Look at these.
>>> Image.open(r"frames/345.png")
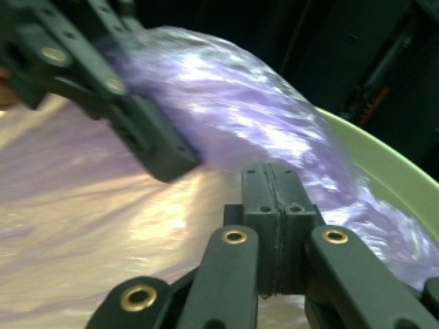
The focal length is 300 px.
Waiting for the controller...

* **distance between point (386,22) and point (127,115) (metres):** 1.575
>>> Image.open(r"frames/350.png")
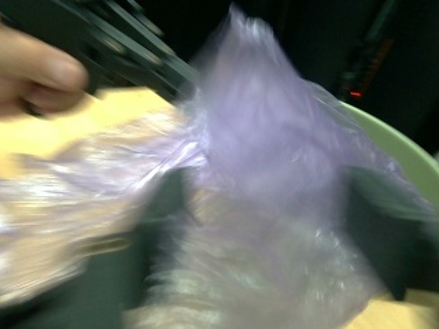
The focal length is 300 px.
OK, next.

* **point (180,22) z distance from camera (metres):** 1.460
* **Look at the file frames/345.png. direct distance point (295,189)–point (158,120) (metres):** 0.052
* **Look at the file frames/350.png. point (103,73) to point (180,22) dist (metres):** 1.434
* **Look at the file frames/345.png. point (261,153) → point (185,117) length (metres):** 0.035
